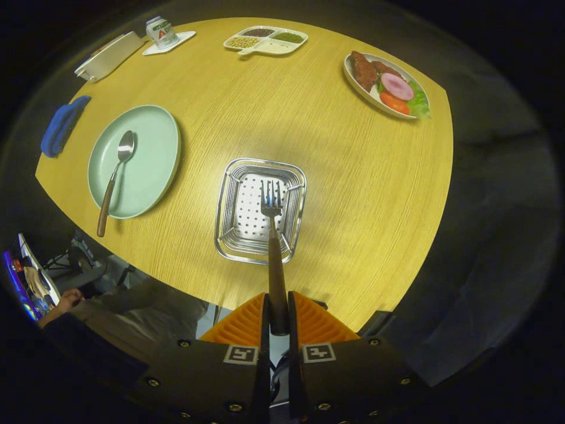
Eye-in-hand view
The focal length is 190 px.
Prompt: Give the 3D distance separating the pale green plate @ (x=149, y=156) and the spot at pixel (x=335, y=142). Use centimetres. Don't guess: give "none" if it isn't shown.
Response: 29.2

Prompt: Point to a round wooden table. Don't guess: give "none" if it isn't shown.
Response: (x=352, y=176)

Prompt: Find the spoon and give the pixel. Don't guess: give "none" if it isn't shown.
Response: (x=126, y=147)

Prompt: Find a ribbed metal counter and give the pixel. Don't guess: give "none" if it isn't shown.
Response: none

